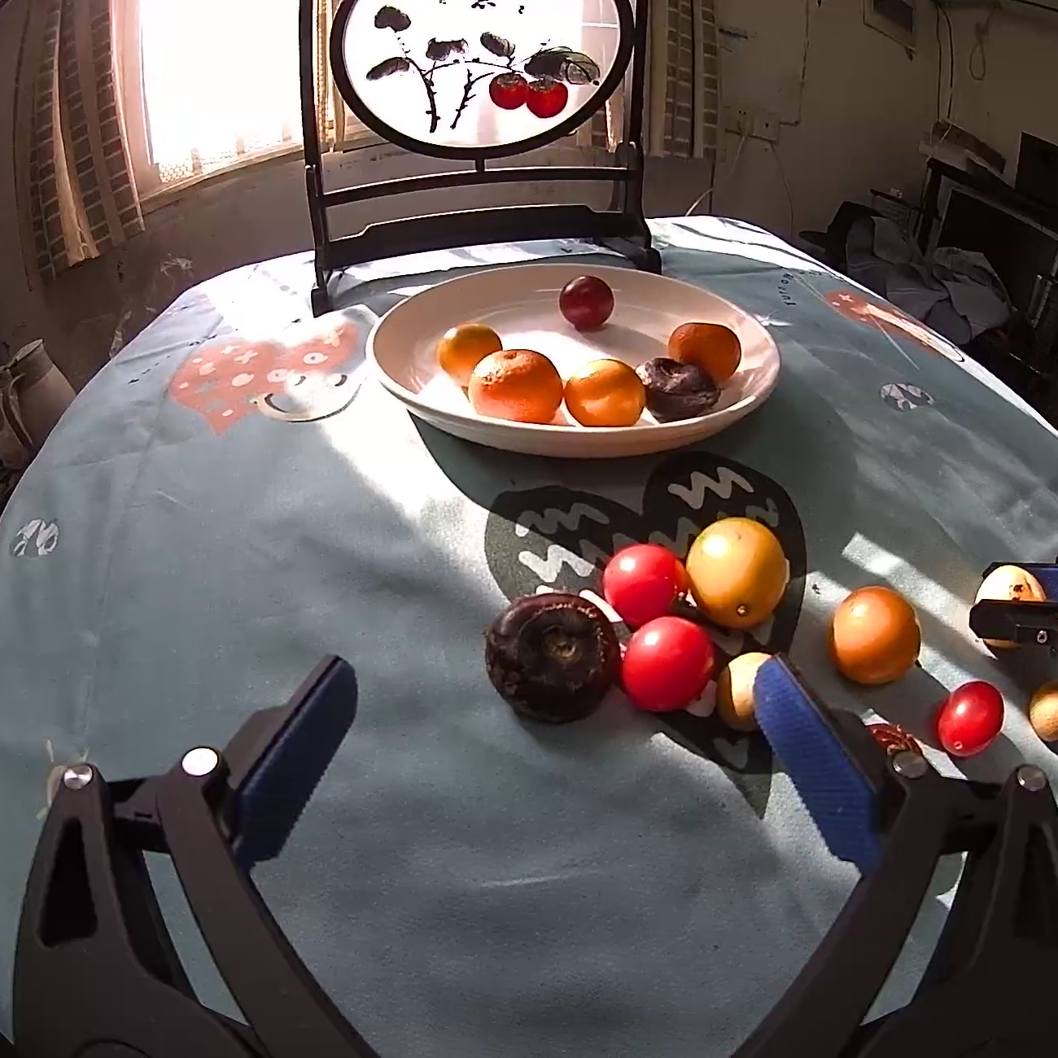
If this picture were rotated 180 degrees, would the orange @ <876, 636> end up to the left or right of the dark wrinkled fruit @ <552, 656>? Left.
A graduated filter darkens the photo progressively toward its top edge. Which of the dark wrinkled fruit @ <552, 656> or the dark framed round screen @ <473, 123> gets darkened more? The dark framed round screen.
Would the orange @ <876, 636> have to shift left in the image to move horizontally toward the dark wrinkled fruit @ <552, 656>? Yes.
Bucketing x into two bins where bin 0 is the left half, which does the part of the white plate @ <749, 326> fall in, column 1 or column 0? Column 1.
